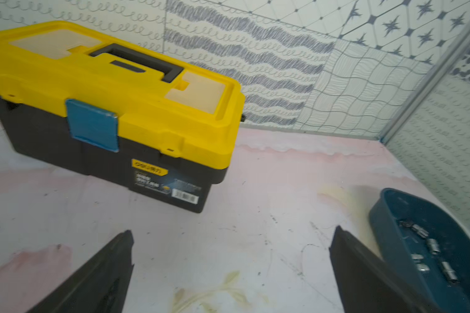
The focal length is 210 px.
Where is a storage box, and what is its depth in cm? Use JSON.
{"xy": [103, 108], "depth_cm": 27.0}
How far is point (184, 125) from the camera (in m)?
0.26
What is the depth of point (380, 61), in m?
0.60
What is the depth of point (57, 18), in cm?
39.8
